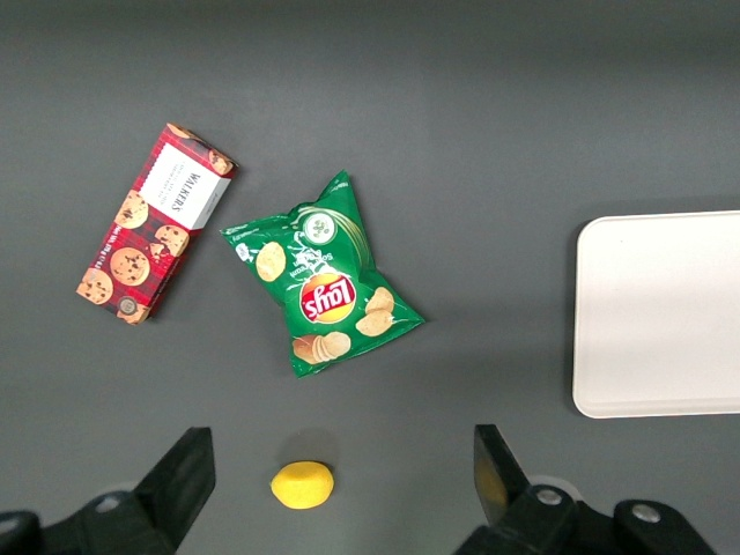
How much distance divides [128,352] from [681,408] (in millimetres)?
715

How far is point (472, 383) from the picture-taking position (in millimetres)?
576

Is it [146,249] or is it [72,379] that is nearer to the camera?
[146,249]

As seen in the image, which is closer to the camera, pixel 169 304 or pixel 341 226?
pixel 341 226

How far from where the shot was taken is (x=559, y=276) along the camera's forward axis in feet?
1.806

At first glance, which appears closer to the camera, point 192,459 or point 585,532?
point 585,532

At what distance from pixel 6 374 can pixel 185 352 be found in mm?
204

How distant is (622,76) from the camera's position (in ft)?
1.673

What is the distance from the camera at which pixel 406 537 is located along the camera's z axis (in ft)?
2.019

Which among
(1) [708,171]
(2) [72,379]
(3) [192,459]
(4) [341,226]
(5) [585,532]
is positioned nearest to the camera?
(5) [585,532]

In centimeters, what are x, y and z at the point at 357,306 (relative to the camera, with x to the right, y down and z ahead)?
(-1.8, 2.7, 51.3)

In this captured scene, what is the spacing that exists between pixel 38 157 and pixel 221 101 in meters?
0.226

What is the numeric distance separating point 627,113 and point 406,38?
0.886ft

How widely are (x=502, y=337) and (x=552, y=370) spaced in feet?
0.264

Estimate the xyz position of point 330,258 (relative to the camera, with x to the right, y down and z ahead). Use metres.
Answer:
(-0.048, -0.028, 0.497)

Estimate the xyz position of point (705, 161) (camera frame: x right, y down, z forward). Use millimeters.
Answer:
(393, -145, 527)

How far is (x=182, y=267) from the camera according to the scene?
1.803 ft

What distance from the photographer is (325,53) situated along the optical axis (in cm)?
50.5

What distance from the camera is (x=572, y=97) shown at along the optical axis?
1.684 ft

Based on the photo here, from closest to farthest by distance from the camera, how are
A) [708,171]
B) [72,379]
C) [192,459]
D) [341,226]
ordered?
1. [192,459]
2. [341,226]
3. [708,171]
4. [72,379]

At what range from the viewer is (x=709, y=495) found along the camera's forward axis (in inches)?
23.82

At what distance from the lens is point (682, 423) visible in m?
0.588

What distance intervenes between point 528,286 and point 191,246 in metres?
0.415
